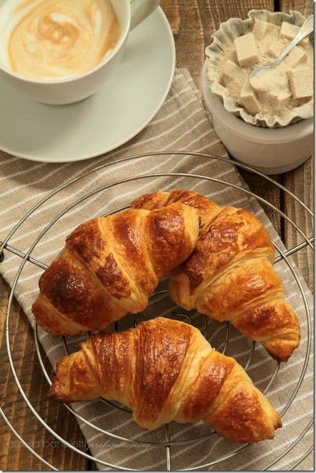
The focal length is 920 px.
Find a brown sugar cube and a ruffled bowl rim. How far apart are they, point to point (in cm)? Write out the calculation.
Brown sugar cube: at (249, 98), depth: about 54.6 cm
Ruffled bowl rim: at (221, 90), depth: about 55.7 cm
Difference across the image: about 1.7 cm
Depth difference = 55.7 - 54.6 = 1.1 cm
Straight-line distance = sqrt(difference across the image^2 + depth difference^2) = sqrt(1.7^2 + 1.1^2) = 2.0 cm
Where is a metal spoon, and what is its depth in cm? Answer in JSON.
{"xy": [289, 48], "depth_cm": 55.5}
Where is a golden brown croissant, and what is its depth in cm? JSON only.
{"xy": [167, 380], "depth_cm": 50.5}
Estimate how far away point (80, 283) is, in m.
0.519
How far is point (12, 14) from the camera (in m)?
0.583
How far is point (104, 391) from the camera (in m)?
0.517
